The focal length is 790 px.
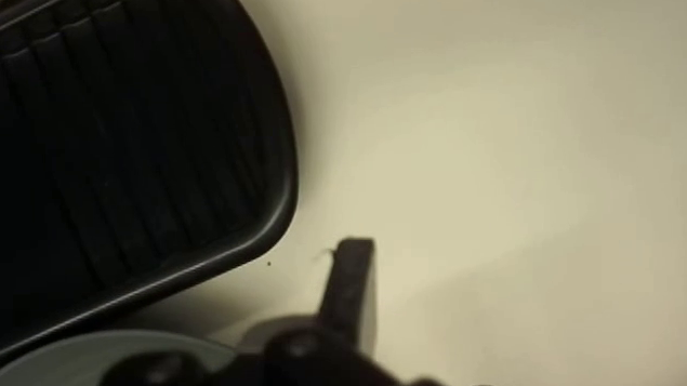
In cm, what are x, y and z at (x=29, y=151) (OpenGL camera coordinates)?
(-15.4, 2.1, -41.2)

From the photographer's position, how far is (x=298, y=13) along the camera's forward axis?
375mm

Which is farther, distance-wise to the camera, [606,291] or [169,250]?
[169,250]

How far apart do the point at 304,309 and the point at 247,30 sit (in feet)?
0.44

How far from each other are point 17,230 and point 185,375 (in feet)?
1.11

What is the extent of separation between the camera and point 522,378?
36.4 centimetres

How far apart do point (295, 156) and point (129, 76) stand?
100 mm

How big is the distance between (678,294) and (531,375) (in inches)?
3.01

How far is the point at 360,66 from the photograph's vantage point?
36.9 centimetres

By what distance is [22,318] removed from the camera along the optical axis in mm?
421

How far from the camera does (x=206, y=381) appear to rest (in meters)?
0.11

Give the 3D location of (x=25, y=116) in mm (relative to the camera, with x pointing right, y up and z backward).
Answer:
(-155, 38, -411)

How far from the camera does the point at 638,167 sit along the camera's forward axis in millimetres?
342

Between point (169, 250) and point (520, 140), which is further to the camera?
point (169, 250)

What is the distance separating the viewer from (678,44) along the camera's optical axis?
1.091 ft

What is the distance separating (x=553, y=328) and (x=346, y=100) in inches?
5.62

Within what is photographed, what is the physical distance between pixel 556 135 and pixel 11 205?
27.1 cm

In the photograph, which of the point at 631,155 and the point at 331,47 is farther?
the point at 331,47

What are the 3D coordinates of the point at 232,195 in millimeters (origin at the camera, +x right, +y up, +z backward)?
(-52, -1, -385)

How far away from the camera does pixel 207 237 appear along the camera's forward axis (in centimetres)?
39.1

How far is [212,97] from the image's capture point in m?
0.39

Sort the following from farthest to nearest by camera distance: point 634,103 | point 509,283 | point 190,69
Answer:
point 190,69 → point 509,283 → point 634,103

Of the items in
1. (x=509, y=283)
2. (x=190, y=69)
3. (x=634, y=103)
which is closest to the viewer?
(x=634, y=103)
